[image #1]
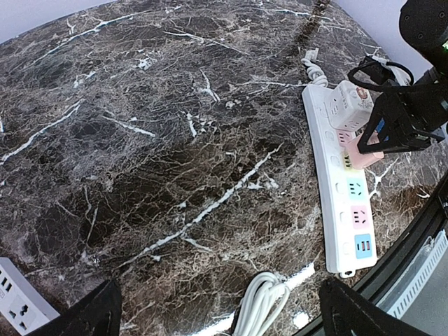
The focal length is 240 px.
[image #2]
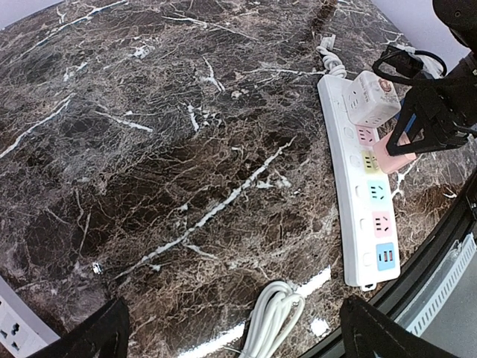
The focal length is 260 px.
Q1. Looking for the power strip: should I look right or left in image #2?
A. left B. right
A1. B

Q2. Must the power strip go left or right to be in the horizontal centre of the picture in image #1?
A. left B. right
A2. A

